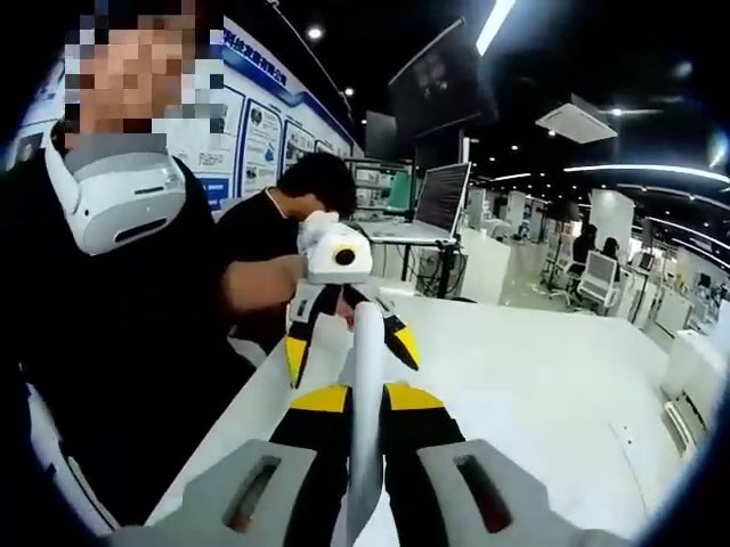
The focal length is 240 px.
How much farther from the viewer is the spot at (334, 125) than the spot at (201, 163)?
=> 2.54 meters.
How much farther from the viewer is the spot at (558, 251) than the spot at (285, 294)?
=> 2.60 meters.
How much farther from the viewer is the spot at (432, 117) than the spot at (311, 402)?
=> 0.59 meters.
